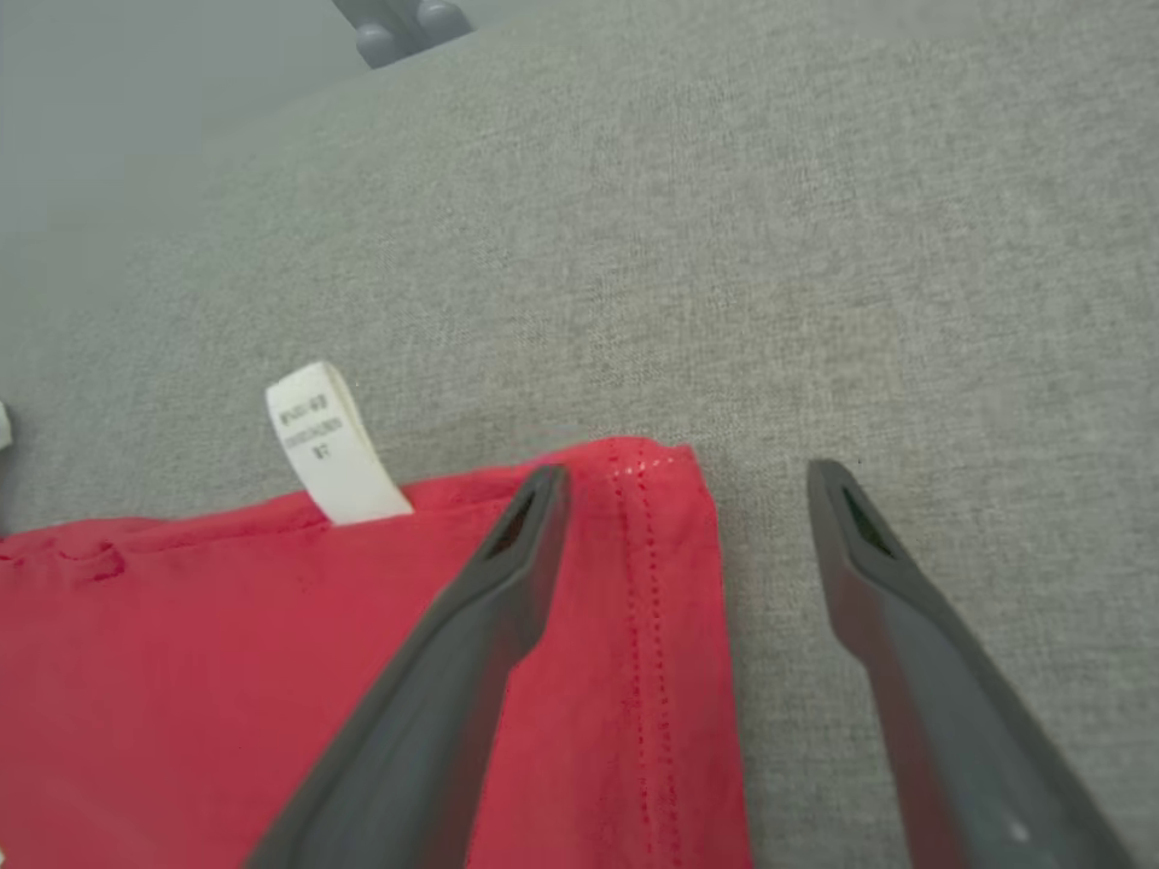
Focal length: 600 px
1. How long would the label seen at (313, 412) be if I held it up to a ruler?
I'd put the label seen at (313, 412) at 35 mm.
2. Of the red cloth garment seen at (141, 655) and the label seen at (313, 412), which one is farther from the camera?
The red cloth garment is further.
